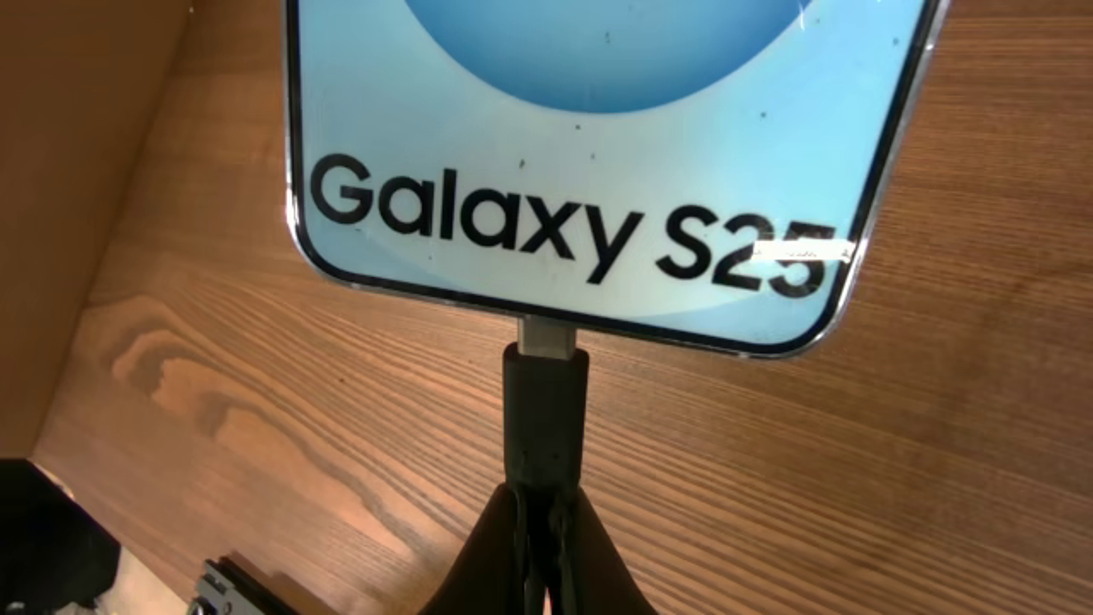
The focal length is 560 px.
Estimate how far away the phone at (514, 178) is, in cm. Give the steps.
Physical size ≈ 7.4 cm
Opposite edges: (289, 178), (885, 178)
Apparent size = 885 - 289 = 596 px
Distance from the camera = focal length × physical size / apparent size = 560 × 7.4 / 596 = 7.0 cm
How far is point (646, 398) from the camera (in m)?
0.345
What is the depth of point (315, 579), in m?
0.433
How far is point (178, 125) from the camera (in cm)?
67.4
